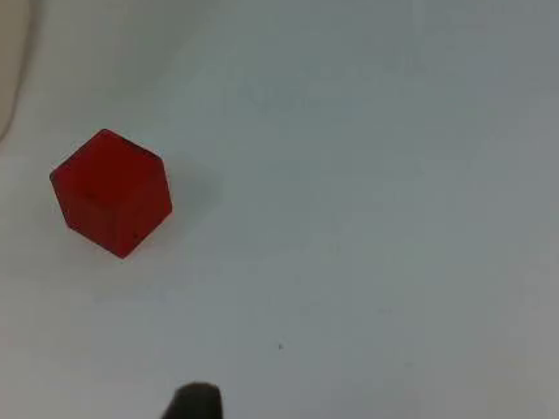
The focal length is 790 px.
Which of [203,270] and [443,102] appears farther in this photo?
[443,102]

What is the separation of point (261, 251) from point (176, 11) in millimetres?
263

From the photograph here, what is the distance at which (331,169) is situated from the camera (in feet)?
1.751

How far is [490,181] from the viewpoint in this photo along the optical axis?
52.4 cm

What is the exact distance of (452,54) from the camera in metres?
0.609

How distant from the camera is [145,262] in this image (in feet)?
1.598

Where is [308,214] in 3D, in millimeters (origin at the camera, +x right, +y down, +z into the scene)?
(18, 3, 509)

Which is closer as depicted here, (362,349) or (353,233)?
(362,349)

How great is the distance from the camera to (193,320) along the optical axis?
458mm

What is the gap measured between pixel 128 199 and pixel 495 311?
0.221m

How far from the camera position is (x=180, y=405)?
0.351ft

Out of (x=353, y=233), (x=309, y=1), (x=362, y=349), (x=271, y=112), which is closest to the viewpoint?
(x=362, y=349)

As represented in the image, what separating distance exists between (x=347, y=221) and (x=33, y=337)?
202 millimetres

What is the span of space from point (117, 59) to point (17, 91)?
0.268ft

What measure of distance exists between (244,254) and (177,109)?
0.143 meters

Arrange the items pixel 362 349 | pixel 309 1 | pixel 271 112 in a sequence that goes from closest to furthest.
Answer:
pixel 362 349, pixel 271 112, pixel 309 1

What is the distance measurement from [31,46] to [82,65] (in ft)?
0.168

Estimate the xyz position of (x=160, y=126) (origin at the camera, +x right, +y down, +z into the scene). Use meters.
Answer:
(-0.085, -0.059, 0.566)

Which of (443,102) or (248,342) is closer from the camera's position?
(248,342)

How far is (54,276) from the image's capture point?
481mm

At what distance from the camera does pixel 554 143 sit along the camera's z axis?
54.5 centimetres

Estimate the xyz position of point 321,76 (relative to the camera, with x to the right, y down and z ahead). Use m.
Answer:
(0.031, -0.100, 0.596)

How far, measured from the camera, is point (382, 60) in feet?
1.989
